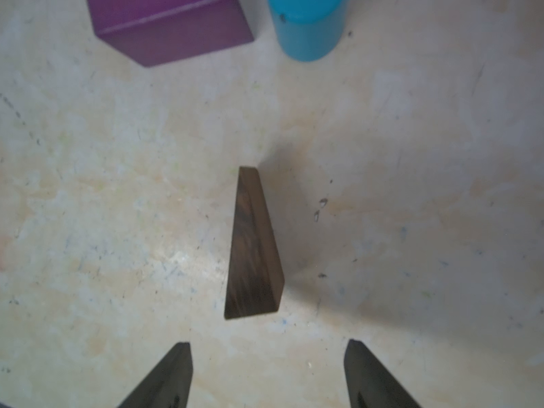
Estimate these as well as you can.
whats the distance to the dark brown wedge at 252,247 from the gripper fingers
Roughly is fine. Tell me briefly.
The fingertips are 4cm from the dark brown wedge at 252,247.
